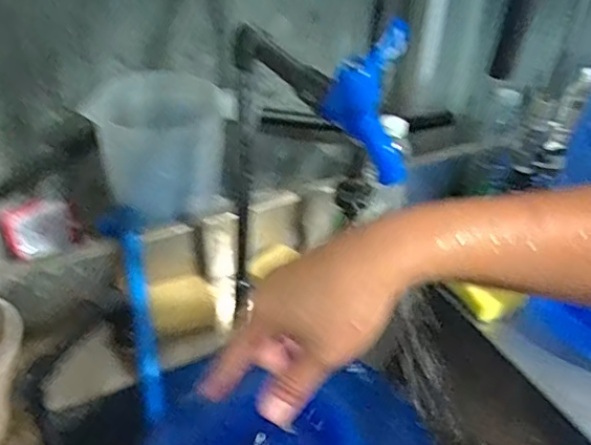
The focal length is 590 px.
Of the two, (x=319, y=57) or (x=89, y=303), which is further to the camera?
(x=319, y=57)

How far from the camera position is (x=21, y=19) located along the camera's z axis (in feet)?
2.174

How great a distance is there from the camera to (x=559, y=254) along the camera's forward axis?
32.4 cm

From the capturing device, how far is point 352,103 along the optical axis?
411 mm

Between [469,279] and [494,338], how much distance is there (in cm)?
44.2

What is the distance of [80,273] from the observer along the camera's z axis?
0.682 m

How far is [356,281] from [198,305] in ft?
1.580

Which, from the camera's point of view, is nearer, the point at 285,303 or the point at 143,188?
the point at 285,303

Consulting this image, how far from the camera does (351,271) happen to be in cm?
30.3

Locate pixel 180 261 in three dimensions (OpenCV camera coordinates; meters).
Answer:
(-0.157, 0.054, 0.814)

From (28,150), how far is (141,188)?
151 mm

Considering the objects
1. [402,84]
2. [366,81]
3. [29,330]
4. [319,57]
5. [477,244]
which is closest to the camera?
[477,244]

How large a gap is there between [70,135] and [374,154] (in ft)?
1.555

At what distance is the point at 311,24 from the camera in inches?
32.48

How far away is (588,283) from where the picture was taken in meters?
0.336

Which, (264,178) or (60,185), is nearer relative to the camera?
(60,185)

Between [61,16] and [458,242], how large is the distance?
1.861 ft

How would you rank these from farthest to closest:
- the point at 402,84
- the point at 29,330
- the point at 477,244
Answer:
the point at 402,84 > the point at 29,330 > the point at 477,244

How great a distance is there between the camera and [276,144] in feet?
3.005

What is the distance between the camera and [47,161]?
2.445 feet

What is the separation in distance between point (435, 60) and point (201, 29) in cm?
38.1

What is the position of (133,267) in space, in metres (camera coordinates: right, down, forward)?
(-0.186, 0.051, 0.682)

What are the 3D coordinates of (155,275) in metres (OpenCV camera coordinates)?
(-0.193, 0.073, 0.818)
